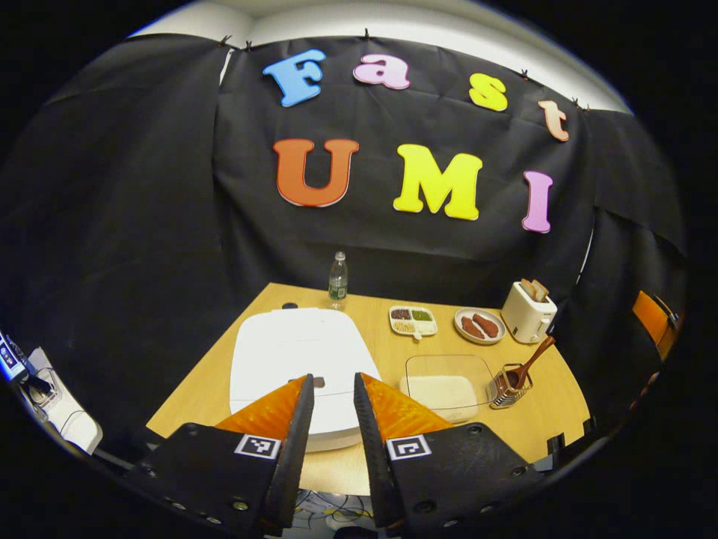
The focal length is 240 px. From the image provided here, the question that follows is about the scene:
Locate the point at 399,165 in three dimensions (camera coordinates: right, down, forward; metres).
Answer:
(0.150, -0.426, 0.779)

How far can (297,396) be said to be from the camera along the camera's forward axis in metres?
0.109

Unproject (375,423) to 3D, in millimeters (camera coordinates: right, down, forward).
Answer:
(8, 75, 83)

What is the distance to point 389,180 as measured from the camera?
2.633 ft

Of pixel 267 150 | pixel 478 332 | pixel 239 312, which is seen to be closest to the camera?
pixel 478 332

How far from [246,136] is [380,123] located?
513mm

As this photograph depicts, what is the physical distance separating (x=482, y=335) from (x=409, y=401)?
670mm

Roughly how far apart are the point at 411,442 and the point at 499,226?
982 millimetres

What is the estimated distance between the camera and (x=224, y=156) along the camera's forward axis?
739 millimetres

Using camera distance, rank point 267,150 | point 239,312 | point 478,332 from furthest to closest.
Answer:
point 239,312, point 267,150, point 478,332

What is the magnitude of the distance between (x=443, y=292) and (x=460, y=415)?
0.653 m

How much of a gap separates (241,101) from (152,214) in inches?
24.23

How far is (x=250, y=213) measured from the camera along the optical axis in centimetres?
84.7

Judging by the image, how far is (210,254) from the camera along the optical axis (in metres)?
0.816

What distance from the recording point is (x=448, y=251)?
0.889 metres

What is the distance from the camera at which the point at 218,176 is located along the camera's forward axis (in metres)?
0.771

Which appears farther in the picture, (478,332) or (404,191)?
(404,191)

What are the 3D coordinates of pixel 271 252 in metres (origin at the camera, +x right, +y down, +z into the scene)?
(-0.350, -0.078, 0.914)

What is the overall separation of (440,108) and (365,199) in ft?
1.710

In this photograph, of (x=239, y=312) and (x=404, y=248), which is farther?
(x=239, y=312)

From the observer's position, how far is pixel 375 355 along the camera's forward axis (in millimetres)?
573

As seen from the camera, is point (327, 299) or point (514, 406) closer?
point (514, 406)

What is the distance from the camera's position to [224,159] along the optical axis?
745 millimetres
